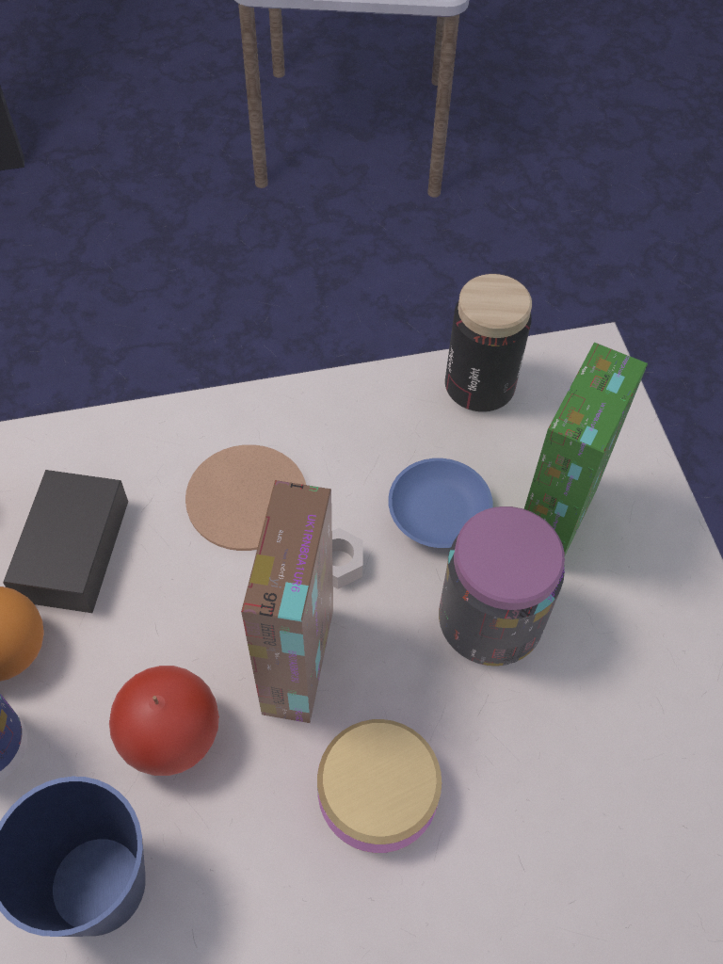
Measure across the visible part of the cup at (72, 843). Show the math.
True span ~ 9.1 cm
Opposite edges: (72, 777), (72, 936)
Apparent span = 936 - 777 = 159 px
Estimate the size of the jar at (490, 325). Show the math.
True span ~ 12.1 cm
Opposite edges: (477, 410), (499, 274)
Apparent span = sqrt((499 - 477)**2 + (410 - 274)**2) = 138 px
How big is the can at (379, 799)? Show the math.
True span ~ 8.7 cm
Opposite edges: (379, 719), (379, 852)
Apparent span = 852 - 719 = 133 px
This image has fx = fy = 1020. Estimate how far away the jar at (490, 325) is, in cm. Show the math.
Distance = focal length * true span / apparent span = 1020 * 12.1 / 138 = 89.4 cm
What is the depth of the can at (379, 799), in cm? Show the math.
Distance = focal length * true span / apparent span = 1020 * 8.7 / 133 = 66.7 cm
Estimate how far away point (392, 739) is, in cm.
70.7
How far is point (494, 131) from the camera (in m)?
2.352
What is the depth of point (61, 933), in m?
0.582
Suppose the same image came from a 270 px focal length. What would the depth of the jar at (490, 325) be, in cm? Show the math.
Distance = focal length * true span / apparent span = 270 * 12.1 / 138 = 23.7 cm
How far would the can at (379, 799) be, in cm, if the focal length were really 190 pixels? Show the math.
Distance = focal length * true span / apparent span = 190 * 8.7 / 133 = 12.4 cm
